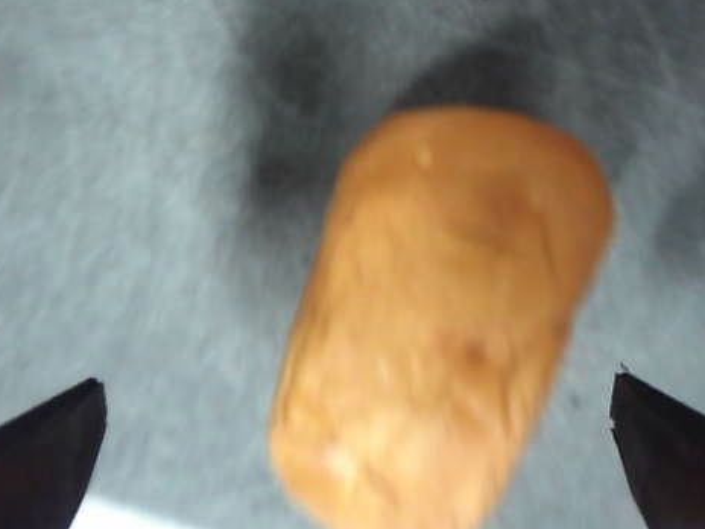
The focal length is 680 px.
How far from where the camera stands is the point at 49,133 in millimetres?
151

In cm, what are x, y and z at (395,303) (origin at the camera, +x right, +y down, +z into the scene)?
(0.7, 0.6, 10.5)

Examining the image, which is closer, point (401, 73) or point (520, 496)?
point (401, 73)

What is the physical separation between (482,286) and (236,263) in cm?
7.2

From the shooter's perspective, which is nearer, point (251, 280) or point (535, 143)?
point (535, 143)

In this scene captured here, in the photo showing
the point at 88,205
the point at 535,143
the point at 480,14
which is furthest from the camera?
the point at 88,205

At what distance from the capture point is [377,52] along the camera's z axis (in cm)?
13.7

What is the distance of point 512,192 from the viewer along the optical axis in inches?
4.00

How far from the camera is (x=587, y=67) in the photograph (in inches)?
5.25

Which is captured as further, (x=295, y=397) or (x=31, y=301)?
(x=31, y=301)

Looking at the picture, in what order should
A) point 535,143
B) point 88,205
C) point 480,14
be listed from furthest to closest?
point 88,205
point 480,14
point 535,143

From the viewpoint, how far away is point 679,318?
0.15 meters

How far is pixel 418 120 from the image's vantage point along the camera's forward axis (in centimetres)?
11.2

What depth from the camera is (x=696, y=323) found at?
0.491ft

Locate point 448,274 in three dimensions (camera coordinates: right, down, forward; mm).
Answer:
(15, 1, 103)

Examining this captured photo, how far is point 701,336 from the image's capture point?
0.15 metres

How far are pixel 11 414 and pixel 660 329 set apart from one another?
0.525 ft

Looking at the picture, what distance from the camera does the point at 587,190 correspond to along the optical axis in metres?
0.11

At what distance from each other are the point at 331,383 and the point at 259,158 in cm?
5.9

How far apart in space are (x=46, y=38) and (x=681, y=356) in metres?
0.15

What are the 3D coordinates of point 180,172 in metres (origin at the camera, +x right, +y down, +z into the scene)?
(-0.038, -0.020, 0.151)

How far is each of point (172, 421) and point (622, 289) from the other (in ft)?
0.37

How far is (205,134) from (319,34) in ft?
0.11
